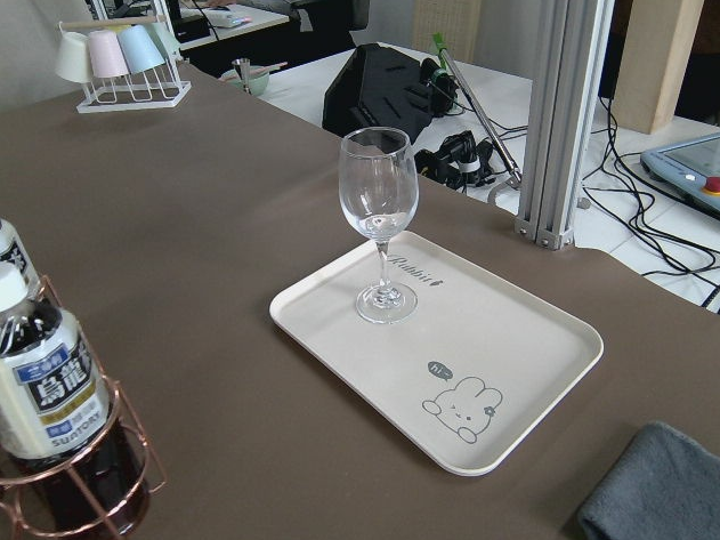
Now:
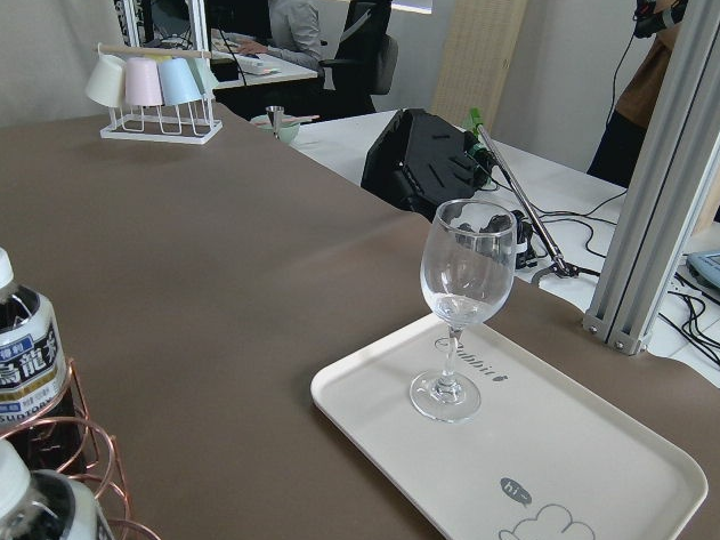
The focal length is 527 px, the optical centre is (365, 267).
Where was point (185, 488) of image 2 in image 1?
[169, 397]
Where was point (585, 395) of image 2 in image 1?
[508, 288]
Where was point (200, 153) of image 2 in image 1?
[172, 115]
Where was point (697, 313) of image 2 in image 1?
[645, 207]
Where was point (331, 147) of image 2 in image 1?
[302, 92]
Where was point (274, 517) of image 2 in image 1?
[241, 411]
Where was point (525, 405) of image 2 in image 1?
[456, 302]
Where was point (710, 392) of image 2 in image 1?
[622, 274]
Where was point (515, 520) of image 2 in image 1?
[437, 392]
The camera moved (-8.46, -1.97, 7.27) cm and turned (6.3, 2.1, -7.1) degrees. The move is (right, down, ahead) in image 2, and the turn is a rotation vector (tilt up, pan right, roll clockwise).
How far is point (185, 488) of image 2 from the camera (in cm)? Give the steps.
In image 1: (169, 397)
Lens distortion: small
Without the rotation = (169, 397) rotated by (-6.3, -2.1, 7.1) degrees = (121, 435)
Parallax in x = 121 - 185 = -64 px
Pixels from centre = 121 - 365 = -244 px
Depth = (focal length * move right - pixels from centre * move ahead) / parallax = (527 * (-8.46) - (-244) * 7.27) / (-64) = (-4458.42 - (-1773.88)) / (-64) = -2684.54 / (-64) = 41.9 cm
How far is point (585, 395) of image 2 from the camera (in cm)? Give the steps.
In image 1: (508, 288)
Lens distortion: small
Without the rotation = (508, 288) rotated by (-6.3, -2.1, 7.1) degrees = (482, 362)
Parallax in x = 482 - 585 = -103 px
Pixels from centre = 482 - 365 = 117 px
Depth = (focal length * move right - pixels from centre * move ahead) / parallax = (527 * (-8.46) - 117 * 7.27) / (-103) = (-4458.42 - 850.59) / (-103) = -5309.01 / (-103) = 51.5 cm
